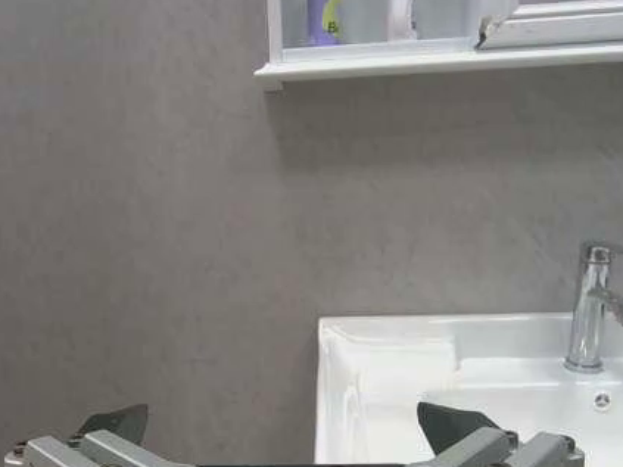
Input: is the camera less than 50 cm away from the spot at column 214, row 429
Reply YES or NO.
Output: NO
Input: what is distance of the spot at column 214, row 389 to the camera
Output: roughly 98.3 cm
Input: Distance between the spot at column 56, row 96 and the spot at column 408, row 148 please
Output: roughly 57.4 cm
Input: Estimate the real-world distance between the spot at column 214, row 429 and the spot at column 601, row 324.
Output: roughly 64.0 cm
